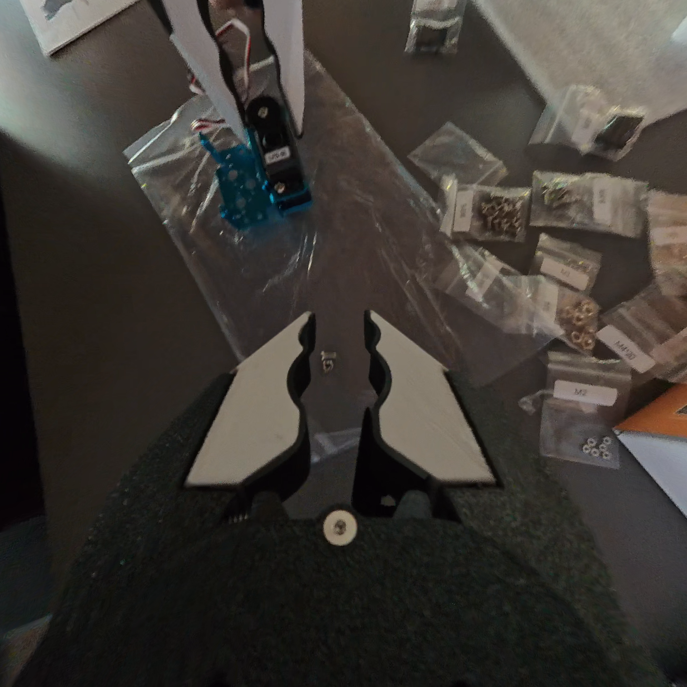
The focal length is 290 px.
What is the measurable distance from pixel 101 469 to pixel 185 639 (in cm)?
22.4

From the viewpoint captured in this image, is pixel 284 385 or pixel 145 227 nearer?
pixel 284 385

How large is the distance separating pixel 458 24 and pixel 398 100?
0.08 metres

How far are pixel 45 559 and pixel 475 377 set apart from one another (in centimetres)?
41.5

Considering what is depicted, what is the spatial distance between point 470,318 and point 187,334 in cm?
19.7

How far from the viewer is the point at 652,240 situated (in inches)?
6.72

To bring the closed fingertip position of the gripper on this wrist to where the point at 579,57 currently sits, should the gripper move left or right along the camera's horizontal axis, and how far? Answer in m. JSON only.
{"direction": "right", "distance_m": 0.168}

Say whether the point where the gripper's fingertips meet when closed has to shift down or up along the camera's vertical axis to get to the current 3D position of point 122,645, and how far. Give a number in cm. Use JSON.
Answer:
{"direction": "down", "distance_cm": 5.6}

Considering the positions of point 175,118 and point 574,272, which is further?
point 175,118

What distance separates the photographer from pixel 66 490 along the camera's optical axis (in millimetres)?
203

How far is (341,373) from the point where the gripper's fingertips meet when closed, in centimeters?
5.2

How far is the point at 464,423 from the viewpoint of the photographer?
0.08m

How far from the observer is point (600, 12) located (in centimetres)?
20.6

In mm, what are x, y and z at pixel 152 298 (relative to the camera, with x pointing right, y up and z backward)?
(-145, 34, -219)

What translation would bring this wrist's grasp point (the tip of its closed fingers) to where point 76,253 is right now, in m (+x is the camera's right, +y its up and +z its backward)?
(-0.217, 0.059, -0.083)

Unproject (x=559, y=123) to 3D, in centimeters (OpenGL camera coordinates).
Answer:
(14.4, 14.6, -19.2)

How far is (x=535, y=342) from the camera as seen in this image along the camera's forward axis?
0.16 m

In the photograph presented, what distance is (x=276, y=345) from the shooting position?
107mm

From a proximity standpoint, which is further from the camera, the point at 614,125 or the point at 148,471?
the point at 614,125

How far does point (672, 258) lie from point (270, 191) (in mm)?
246

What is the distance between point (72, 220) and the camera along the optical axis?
242mm

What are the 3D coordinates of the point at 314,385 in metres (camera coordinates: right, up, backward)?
(-0.019, -0.028, -0.191)

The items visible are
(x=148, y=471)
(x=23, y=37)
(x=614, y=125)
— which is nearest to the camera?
(x=148, y=471)

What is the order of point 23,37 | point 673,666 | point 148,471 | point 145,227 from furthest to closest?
point 23,37, point 145,227, point 673,666, point 148,471

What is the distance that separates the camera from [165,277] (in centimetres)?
22.1

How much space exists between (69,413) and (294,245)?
206mm

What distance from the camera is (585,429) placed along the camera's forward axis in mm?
165
